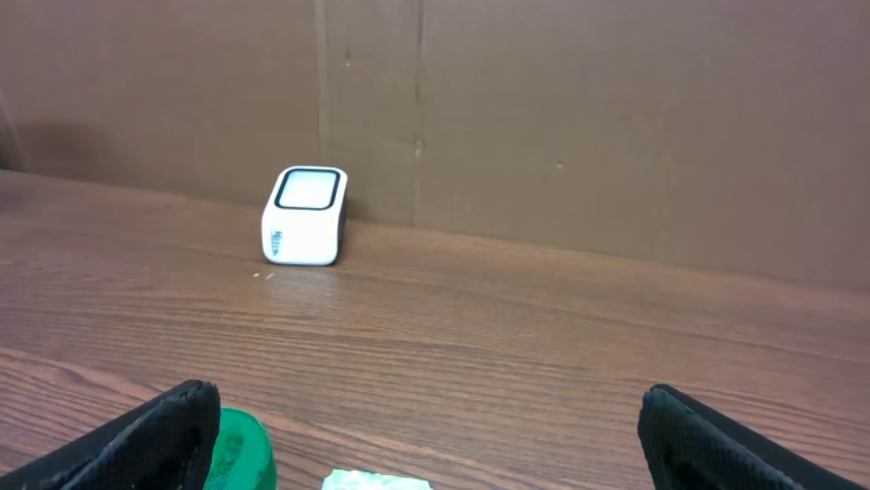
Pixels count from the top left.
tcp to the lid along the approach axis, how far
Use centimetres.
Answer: Projected onto the approach axis, the distance from the fingertips to the lid comes to 6.4cm.
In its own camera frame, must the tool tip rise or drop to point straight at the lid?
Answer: To line up on the lid, the camera view shows the gripper should go down.
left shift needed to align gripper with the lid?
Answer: Yep.
